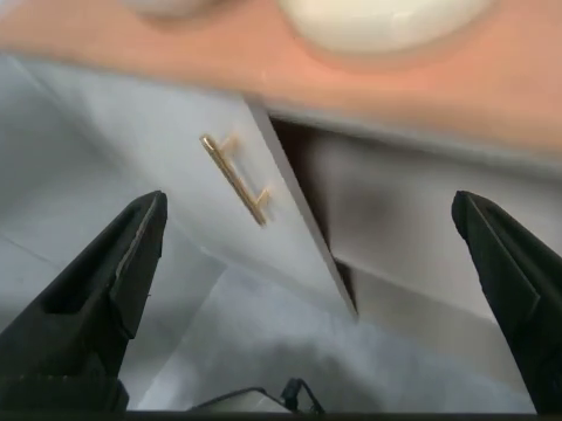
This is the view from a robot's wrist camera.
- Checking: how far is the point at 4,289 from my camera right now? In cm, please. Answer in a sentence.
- Measured from the camera, the point at 4,289 is 63 cm away.
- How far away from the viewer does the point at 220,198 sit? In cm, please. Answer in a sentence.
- Relative to the camera, the point at 220,198 sits at a depth of 52 cm.
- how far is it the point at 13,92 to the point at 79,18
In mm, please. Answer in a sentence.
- The direct distance between the point at 13,92 and the point at 79,18 works out to 183 mm.
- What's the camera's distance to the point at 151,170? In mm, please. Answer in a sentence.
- The camera sees the point at 151,170 at a depth of 584 mm.
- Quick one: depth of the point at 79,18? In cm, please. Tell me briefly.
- The point at 79,18 sits 45 cm from the camera.
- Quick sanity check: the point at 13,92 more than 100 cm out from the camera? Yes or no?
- no
